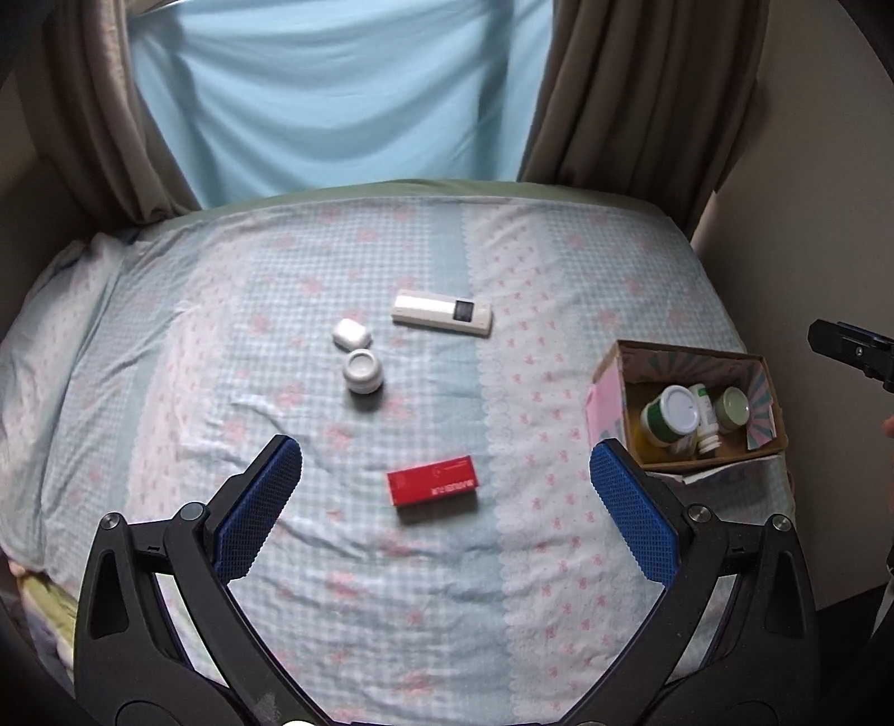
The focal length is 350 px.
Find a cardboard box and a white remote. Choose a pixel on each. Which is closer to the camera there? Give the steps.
Cardboard box: pixel (635, 371), depth ≈ 46.1 cm
White remote: pixel (417, 308), depth ≈ 54.3 cm
Compare the depths: 46.1 < 54.3
Closer: cardboard box
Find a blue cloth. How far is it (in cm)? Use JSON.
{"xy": [265, 96], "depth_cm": 69.3}
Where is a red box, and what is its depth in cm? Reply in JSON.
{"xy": [451, 477], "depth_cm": 38.3}
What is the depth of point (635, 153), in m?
0.73
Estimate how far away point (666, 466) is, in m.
0.32
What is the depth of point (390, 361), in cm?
51.1
